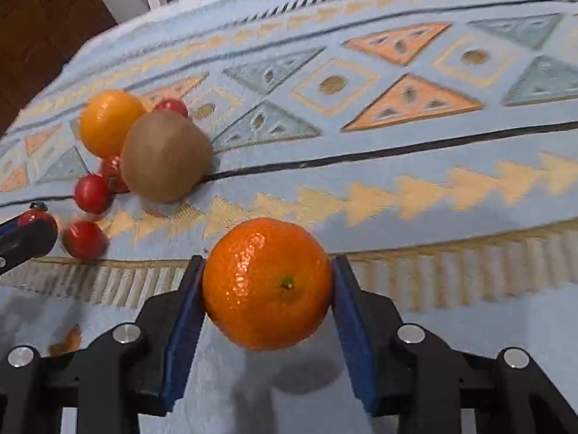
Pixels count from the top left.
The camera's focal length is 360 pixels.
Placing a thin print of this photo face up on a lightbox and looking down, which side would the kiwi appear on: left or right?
Left.
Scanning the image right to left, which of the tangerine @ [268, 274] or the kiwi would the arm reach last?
The kiwi.
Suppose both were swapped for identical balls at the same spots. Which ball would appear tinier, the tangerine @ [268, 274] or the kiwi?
The kiwi.
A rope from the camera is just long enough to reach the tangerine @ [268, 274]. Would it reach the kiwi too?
No.
